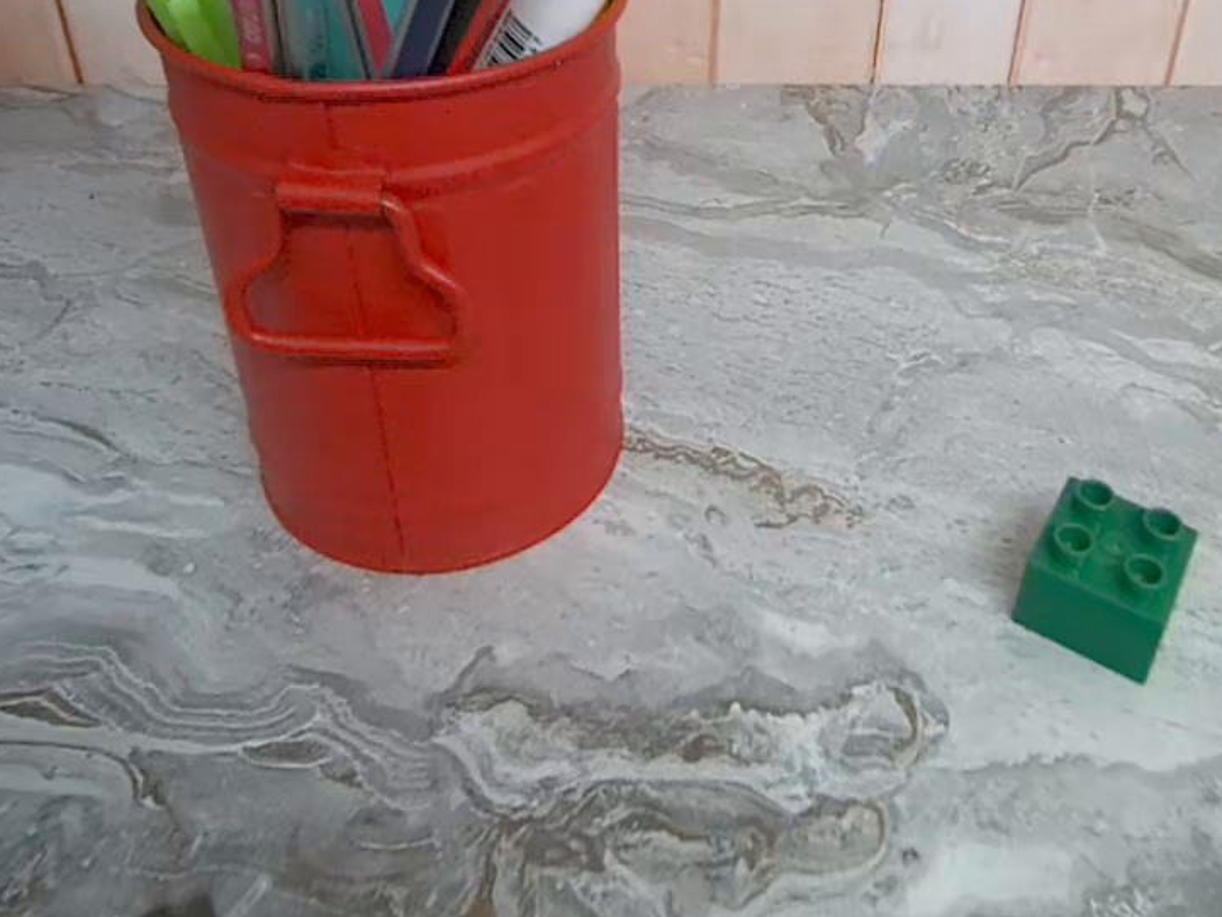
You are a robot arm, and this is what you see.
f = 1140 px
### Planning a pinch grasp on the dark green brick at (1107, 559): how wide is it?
3.1 cm wide.

